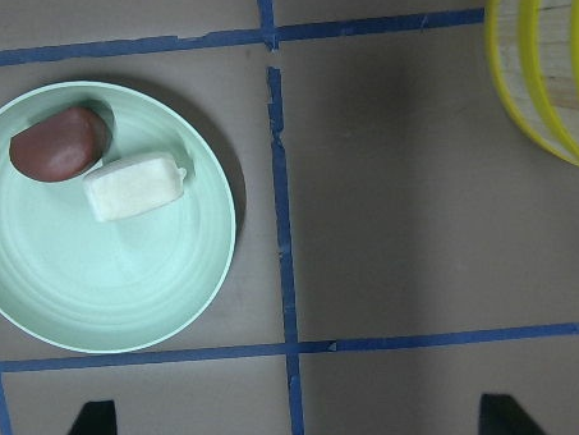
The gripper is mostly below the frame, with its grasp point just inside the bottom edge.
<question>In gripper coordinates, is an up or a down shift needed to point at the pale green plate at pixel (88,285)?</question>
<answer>down</answer>
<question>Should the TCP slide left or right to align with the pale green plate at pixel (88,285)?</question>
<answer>left</answer>
